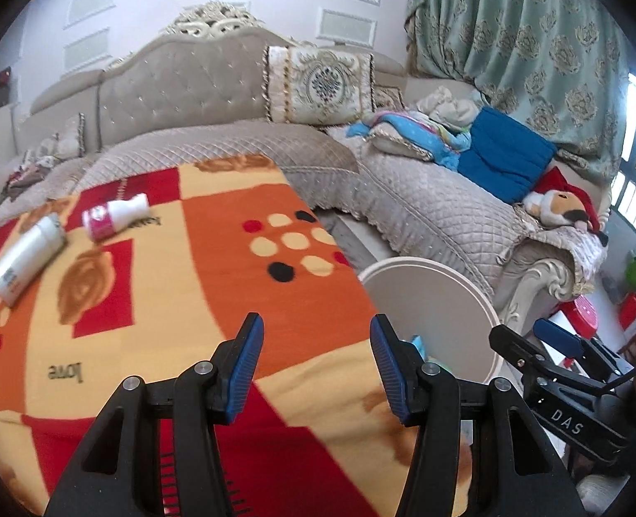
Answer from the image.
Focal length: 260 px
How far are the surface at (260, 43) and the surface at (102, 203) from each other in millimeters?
1398
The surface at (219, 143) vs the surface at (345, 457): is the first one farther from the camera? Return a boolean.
True
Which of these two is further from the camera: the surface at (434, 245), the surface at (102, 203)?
surface at (434, 245)
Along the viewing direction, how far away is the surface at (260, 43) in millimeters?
1098
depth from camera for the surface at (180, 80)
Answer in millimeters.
1040
